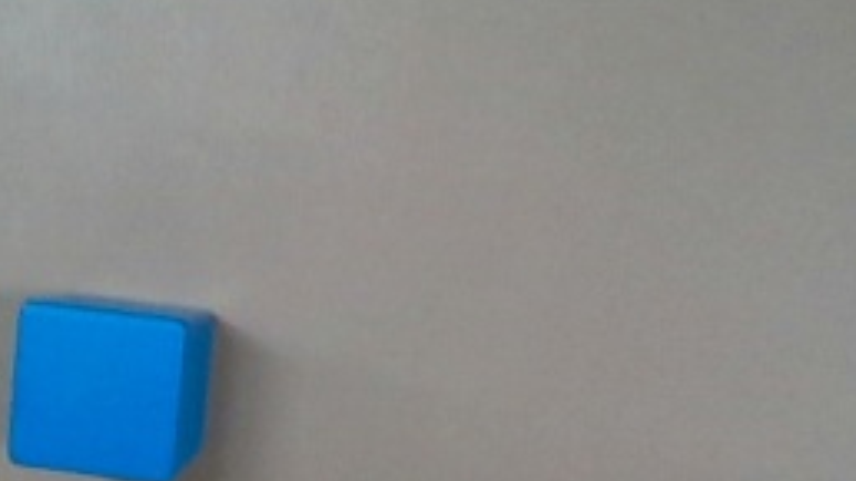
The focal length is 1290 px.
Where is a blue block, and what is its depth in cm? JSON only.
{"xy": [114, 376], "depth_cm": 37.0}
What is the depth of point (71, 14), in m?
0.401
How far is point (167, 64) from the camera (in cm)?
40.2
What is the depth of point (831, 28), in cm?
39.4
